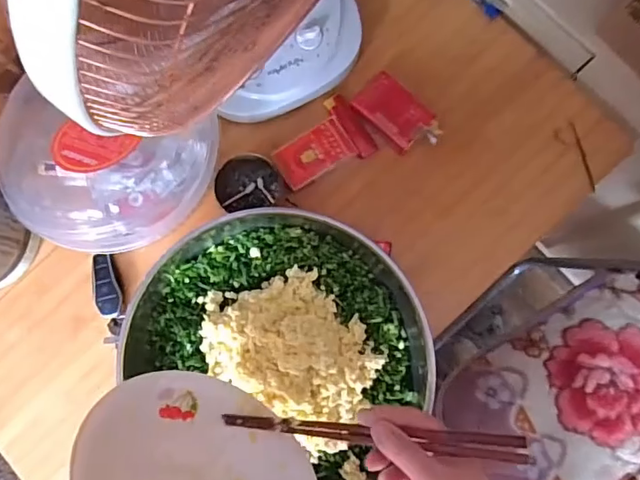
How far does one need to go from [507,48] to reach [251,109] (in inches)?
12.42

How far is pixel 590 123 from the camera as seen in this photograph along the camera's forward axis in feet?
1.983

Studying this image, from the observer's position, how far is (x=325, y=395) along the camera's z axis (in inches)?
19.78

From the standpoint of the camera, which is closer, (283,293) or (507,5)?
(283,293)

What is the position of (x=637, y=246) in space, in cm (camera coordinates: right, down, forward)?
(50.0, 1.0, 84.4)

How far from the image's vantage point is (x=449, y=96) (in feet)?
2.040

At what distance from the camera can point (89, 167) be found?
0.481 meters

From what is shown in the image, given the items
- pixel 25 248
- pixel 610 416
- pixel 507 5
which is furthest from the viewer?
pixel 610 416

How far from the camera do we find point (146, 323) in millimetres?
543

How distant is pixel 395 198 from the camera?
61.0 cm

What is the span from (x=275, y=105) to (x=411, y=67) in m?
0.173

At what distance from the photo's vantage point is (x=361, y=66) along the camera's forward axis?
626 mm

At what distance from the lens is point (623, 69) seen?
593 mm

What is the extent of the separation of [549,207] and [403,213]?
0.544 ft

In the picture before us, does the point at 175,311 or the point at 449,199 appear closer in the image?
the point at 175,311

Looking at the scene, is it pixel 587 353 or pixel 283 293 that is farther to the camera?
pixel 587 353

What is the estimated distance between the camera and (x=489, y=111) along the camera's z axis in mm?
622

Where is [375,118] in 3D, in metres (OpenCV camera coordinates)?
(0.063, -0.141, 0.594)

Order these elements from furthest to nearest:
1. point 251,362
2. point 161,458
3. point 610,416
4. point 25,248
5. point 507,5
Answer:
point 610,416
point 507,5
point 25,248
point 251,362
point 161,458

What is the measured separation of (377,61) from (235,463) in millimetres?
476

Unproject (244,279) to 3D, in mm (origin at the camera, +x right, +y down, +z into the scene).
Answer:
(-82, 43, 545)

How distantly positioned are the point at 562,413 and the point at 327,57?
1.766ft

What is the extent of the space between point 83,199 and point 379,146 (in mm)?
362
